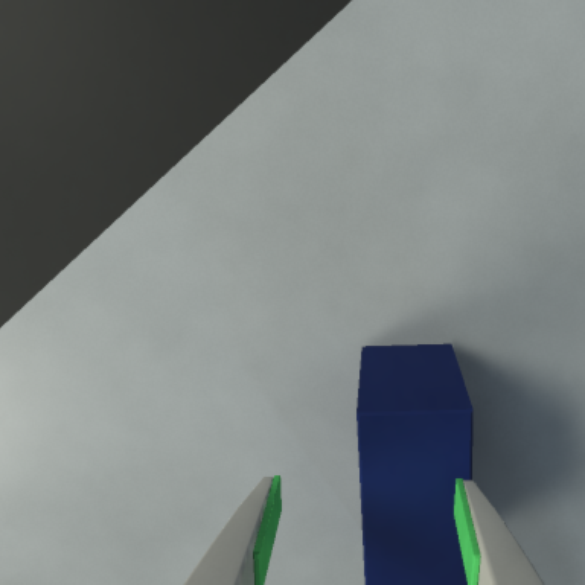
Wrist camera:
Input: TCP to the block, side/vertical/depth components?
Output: right by 0.5in, then up by 0.3in, then forward by 0.2in
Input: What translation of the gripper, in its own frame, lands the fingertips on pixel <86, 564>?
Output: left by 4.6in, then down by 3.0in, then forward by 2.1in
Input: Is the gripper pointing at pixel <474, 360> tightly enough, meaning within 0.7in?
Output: no
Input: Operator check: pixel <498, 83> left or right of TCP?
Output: right
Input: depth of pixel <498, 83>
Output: ~7.0in
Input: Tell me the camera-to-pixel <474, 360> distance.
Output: ~8.1in
